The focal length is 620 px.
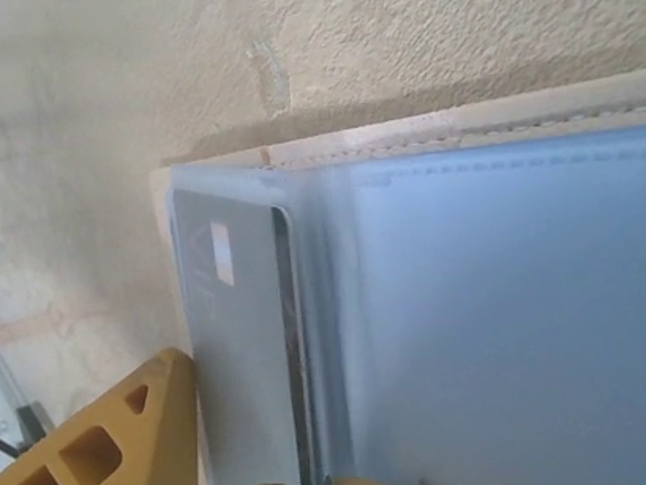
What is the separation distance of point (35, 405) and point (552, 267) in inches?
19.26

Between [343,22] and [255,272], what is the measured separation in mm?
42

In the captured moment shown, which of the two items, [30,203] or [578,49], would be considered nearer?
[578,49]

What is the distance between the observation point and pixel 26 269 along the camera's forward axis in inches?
13.54

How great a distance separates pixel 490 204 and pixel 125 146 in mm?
126

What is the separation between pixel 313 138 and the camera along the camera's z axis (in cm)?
10.0

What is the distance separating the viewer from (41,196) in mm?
266

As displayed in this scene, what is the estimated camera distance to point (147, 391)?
0.13 m

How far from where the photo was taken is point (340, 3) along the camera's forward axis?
0.09m

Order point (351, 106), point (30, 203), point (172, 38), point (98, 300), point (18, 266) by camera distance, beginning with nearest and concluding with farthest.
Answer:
point (351, 106)
point (172, 38)
point (98, 300)
point (30, 203)
point (18, 266)

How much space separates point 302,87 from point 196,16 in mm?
36

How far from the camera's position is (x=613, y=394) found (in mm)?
61

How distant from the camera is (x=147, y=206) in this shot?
0.17 metres

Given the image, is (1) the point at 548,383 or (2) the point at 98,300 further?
(2) the point at 98,300

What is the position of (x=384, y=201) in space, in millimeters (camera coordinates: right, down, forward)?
(8, -5, 82)

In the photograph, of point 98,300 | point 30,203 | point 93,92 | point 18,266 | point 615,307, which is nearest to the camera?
point 615,307

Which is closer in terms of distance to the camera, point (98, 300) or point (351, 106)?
point (351, 106)

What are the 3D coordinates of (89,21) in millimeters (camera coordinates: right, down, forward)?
(-63, -60, 170)

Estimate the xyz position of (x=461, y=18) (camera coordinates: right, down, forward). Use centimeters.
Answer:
(1.6, -2.6, 7.3)

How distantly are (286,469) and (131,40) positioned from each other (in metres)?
0.11

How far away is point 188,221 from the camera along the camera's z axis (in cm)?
13.0

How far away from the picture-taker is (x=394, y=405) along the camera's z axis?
0.291ft

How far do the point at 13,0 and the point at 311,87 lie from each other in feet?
0.59
